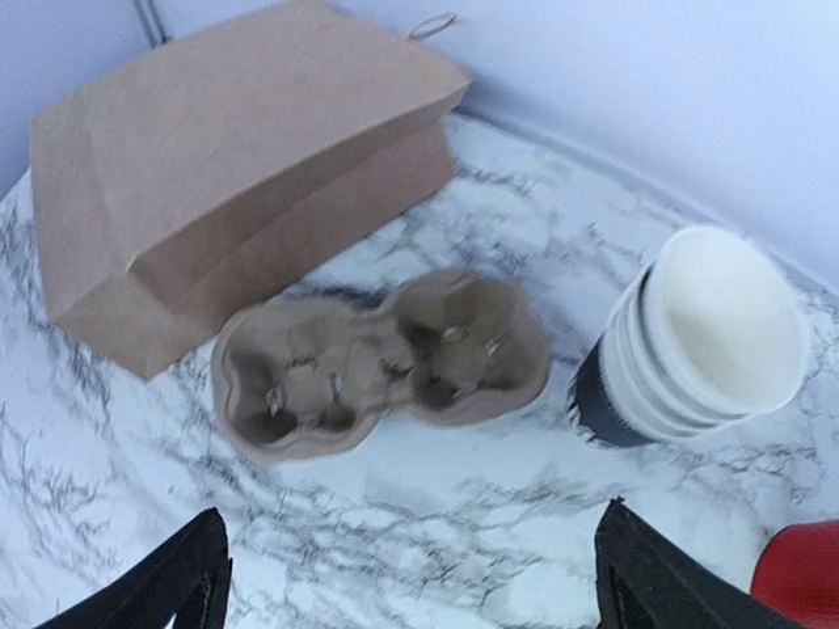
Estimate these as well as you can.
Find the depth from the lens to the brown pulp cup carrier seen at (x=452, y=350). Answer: 32.2cm
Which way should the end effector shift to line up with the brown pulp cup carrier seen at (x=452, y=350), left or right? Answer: right
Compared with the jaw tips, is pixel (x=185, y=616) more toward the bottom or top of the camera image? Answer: bottom
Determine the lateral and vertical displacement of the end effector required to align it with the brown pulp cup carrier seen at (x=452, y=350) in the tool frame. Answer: right 3.2cm, then down 7.9cm
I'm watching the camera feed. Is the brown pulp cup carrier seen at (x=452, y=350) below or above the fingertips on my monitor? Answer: above
